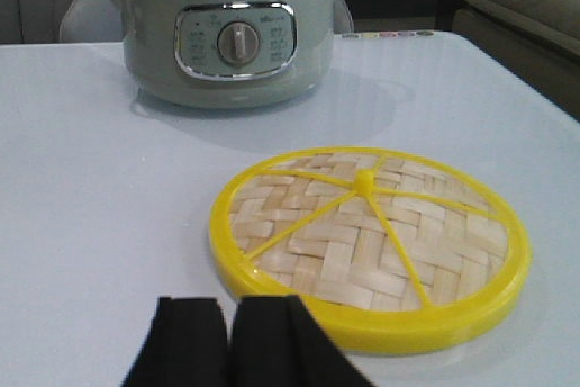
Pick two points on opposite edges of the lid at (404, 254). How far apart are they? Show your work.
Actual span ≈ 20.4 cm
Edge pixels: (210, 227), (526, 272)
Span in pixels = sqrt((526 - 210)^2 + (272 - 227)^2) = 319 px
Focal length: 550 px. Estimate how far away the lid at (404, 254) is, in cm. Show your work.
Depth = focal length * actual span / span in pixels = 550 * 20.4 / 319 = 35.2 cm
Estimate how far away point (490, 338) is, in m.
0.327
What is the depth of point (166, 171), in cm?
50.6
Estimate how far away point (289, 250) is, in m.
0.356
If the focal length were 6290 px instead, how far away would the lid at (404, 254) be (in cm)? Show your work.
Depth = focal length * actual span / span in pixels = 6290 * 20.4 / 319 = 402.2 cm
